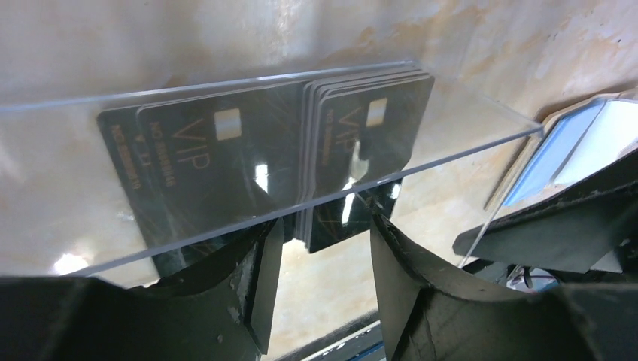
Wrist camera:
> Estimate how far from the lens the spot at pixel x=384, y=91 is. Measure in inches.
5.3 in
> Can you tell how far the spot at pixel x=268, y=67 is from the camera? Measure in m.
0.112 m
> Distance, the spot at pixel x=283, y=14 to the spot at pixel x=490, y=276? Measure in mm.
493 mm
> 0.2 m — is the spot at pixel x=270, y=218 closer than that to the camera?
yep
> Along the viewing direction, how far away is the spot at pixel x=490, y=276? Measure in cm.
47.5 cm
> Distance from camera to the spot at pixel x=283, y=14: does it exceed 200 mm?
nope
